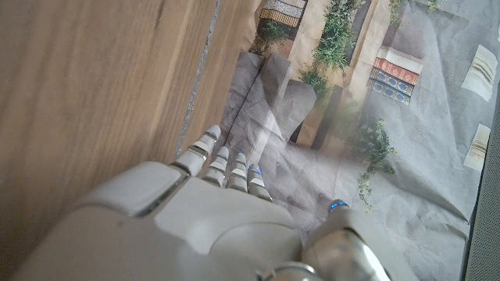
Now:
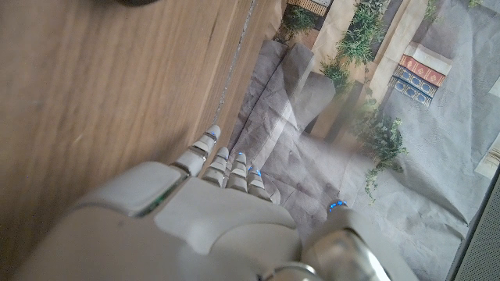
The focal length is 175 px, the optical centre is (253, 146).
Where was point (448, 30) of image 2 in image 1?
[414, 32]
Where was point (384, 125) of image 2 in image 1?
[369, 126]
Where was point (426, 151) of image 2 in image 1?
[413, 149]
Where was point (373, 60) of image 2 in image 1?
[348, 65]
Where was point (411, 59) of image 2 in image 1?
[384, 61]
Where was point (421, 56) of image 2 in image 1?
[393, 58]
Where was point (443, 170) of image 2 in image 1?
[433, 167]
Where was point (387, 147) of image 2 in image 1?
[375, 149]
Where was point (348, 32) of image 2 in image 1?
[322, 40]
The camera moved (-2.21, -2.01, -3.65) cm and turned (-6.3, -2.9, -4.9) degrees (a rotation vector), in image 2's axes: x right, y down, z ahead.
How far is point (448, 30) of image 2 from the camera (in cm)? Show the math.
In image 1: (414, 32)
Lens distortion: small, but non-square pixels can throw off triangulation
Depth by eye ≈ 51.1 cm
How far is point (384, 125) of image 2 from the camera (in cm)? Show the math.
In image 1: (369, 126)
Lens distortion: small
With the camera's turn undone = (369, 126) rotated by (6.3, 2.9, 4.9) degrees = (386, 116)
Parallax in y = 116 − 125 = -9 px, too small to triangulate
Depth by eye ≈ 52.8 cm
